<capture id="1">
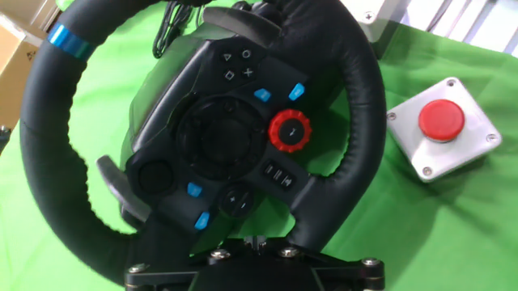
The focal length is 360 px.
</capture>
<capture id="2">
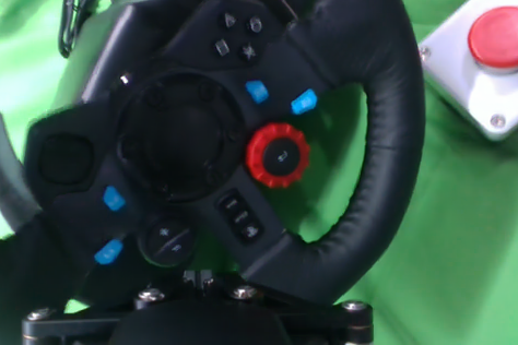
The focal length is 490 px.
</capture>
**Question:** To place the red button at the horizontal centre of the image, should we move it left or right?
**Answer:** left

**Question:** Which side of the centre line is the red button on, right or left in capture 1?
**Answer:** right

